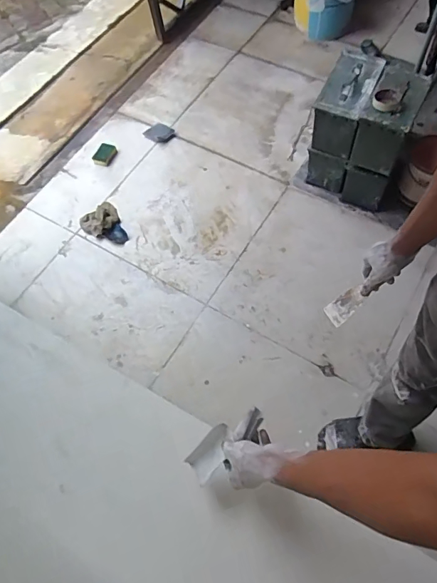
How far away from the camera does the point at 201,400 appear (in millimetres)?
1379

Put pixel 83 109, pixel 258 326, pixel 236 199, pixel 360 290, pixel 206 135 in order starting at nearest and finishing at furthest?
pixel 360 290, pixel 258 326, pixel 236 199, pixel 206 135, pixel 83 109

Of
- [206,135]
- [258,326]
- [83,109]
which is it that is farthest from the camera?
[83,109]

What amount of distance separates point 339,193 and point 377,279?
108.0cm

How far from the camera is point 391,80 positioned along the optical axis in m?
1.444

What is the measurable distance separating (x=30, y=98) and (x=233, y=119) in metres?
1.153

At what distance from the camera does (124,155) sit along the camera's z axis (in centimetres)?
192.4

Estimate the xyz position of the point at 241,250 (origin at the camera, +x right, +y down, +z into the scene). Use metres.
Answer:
(0.091, -0.157, 1.650)

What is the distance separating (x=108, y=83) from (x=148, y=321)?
4.712ft

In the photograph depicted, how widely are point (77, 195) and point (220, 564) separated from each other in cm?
154.6

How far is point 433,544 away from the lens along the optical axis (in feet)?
1.166

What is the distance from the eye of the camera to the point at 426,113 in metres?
1.958

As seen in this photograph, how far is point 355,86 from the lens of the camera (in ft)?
4.758

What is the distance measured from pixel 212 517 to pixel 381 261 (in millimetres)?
536

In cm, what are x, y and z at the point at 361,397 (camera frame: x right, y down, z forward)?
(45.1, 33.2, 134.4)

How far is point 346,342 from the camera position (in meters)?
1.456

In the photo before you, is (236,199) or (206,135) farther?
(206,135)

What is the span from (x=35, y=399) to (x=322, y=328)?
3.084 feet

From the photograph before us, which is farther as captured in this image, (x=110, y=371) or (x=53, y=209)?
(x=53, y=209)

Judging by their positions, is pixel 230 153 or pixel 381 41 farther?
pixel 381 41

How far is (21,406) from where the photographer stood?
2.805 feet

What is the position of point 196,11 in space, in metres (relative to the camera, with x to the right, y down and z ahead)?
(-0.122, -1.577, 2.441)

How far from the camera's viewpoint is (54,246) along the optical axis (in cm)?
177.1
